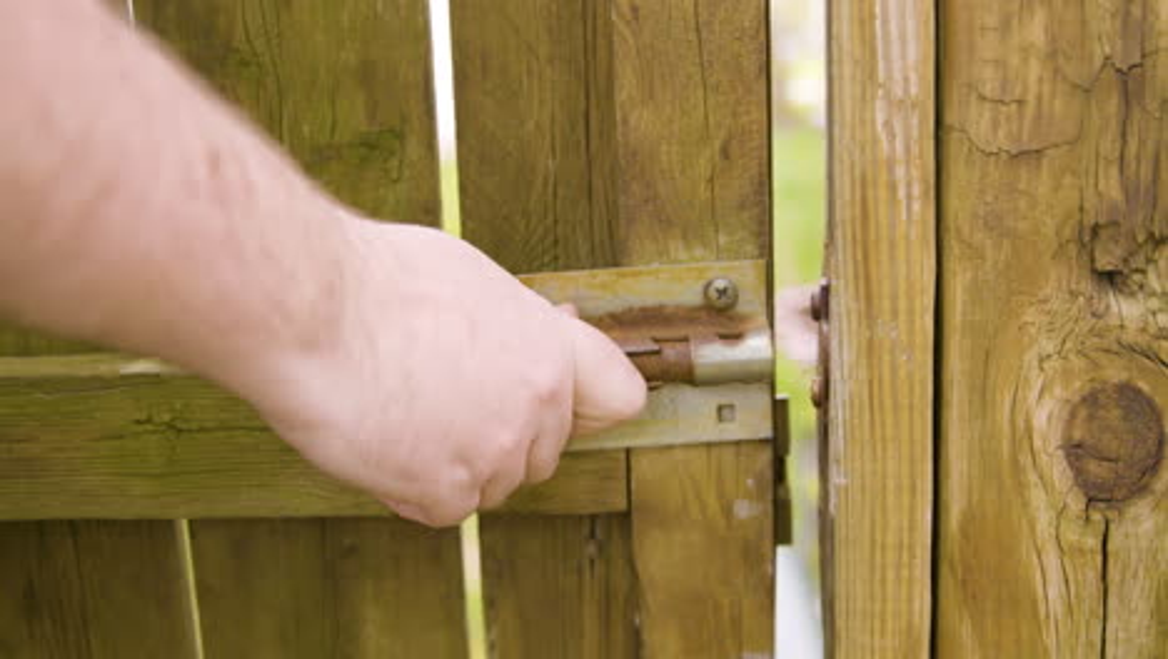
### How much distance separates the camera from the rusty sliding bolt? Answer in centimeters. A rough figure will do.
49 cm

